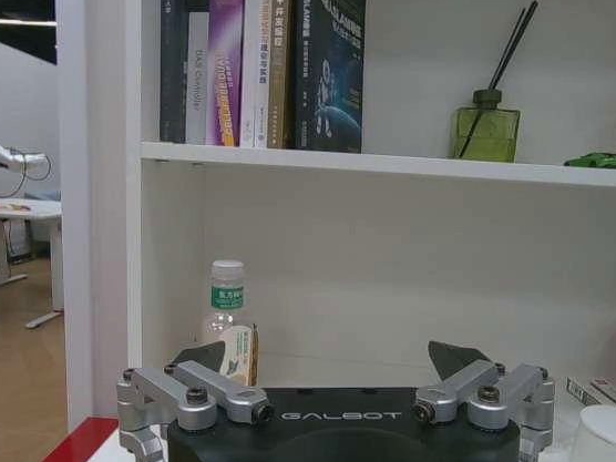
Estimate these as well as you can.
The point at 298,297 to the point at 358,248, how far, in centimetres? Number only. 12.9
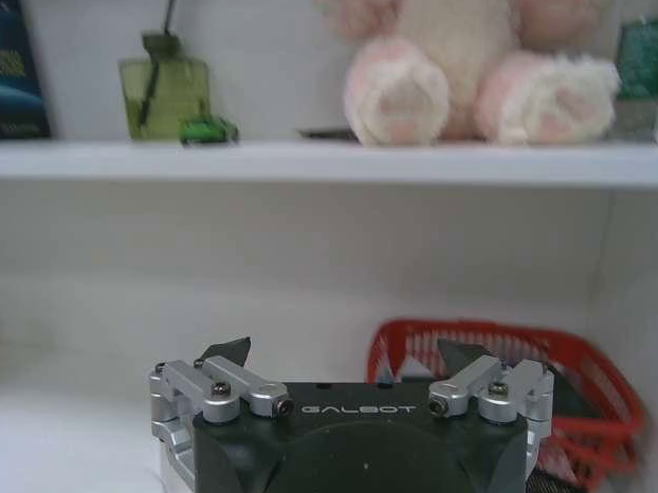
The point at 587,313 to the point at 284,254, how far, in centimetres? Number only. 35.2
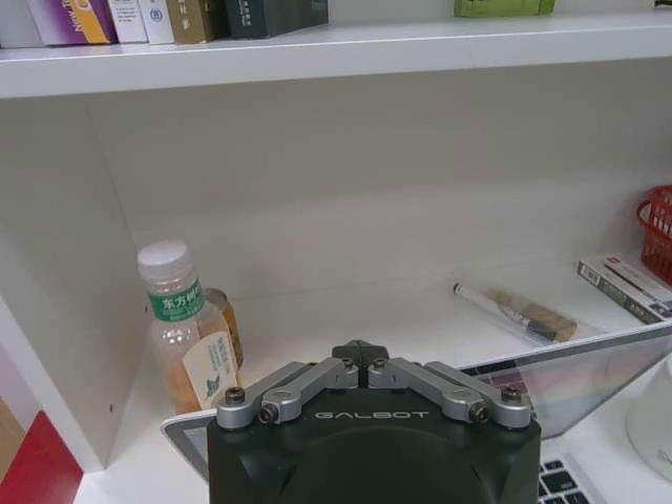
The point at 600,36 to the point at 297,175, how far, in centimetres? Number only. 32.8
